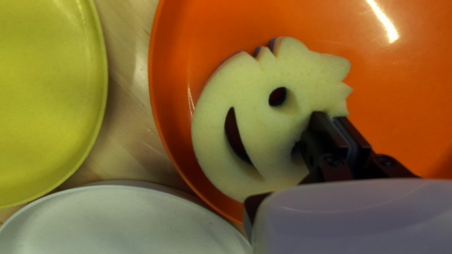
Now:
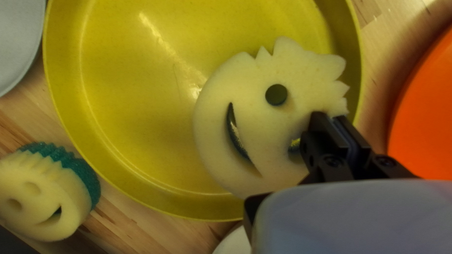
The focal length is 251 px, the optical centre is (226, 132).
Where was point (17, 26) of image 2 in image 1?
out of view
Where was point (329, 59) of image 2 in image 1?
moved
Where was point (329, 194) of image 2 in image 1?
on the gripper
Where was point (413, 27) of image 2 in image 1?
out of view
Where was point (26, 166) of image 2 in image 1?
out of view
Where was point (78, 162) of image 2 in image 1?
out of view
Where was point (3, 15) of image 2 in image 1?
out of view
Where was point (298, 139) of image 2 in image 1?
moved
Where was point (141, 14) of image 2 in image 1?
out of view
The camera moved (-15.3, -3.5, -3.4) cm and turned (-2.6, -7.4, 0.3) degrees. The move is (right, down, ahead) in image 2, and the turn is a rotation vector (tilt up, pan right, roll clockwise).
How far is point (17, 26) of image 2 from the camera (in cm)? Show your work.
In image 1: out of view, so can't triangulate
Estimated depth ≈ 21.3 cm
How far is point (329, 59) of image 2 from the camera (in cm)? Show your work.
In image 1: it moved, so can't triangulate
Estimated depth ≈ 14.7 cm
